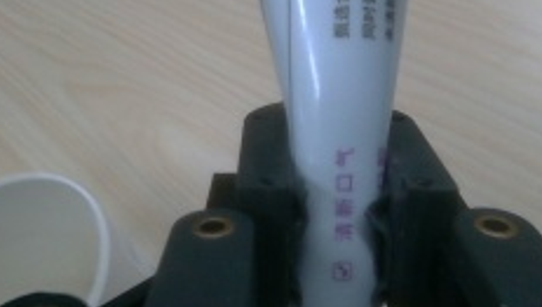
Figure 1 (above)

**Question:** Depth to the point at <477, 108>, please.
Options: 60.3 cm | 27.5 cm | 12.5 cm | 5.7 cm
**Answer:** 27.5 cm

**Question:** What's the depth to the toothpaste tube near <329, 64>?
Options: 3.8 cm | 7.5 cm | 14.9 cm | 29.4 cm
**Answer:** 7.5 cm

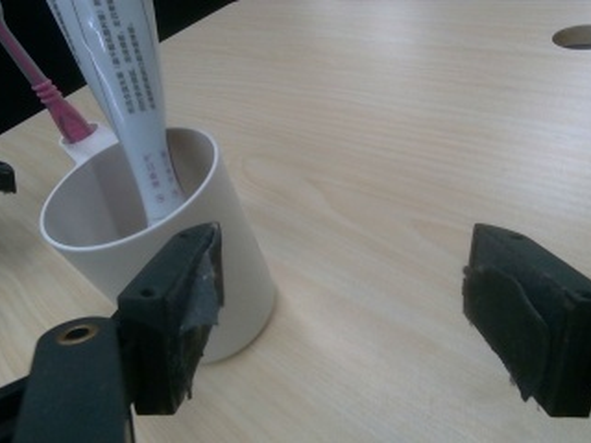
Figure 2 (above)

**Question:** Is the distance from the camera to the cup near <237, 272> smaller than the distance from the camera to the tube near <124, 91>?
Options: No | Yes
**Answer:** No

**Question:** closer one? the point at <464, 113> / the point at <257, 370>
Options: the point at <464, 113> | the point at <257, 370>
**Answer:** the point at <257, 370>

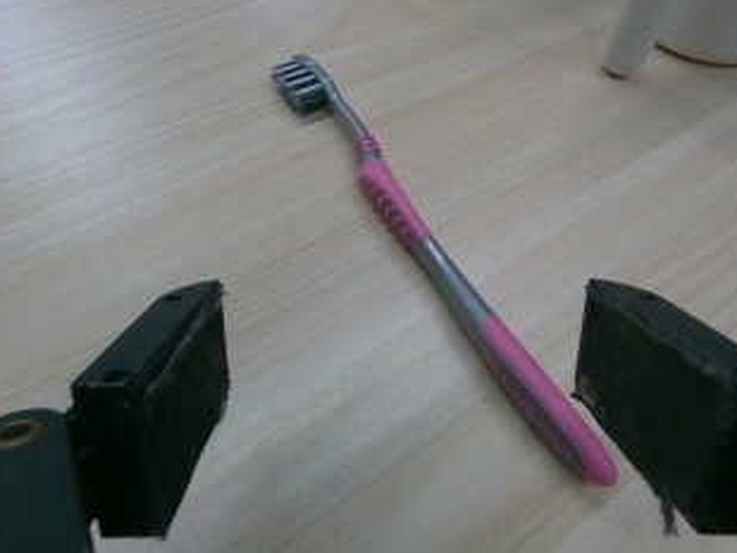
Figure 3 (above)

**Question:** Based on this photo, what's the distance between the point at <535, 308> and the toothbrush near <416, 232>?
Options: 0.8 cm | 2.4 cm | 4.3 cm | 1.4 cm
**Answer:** 4.3 cm

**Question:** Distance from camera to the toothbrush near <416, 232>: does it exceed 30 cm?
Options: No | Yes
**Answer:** No

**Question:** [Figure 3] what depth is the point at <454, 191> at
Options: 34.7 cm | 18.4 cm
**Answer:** 18.4 cm

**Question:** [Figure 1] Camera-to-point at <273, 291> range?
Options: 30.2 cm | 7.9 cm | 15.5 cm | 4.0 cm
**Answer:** 7.9 cm

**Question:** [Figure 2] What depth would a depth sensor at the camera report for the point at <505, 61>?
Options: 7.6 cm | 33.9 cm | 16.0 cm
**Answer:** 33.9 cm

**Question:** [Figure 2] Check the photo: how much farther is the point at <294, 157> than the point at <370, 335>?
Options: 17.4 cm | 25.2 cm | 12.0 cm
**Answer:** 12.0 cm

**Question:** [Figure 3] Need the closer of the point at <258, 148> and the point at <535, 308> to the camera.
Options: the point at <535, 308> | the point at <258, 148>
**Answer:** the point at <535, 308>

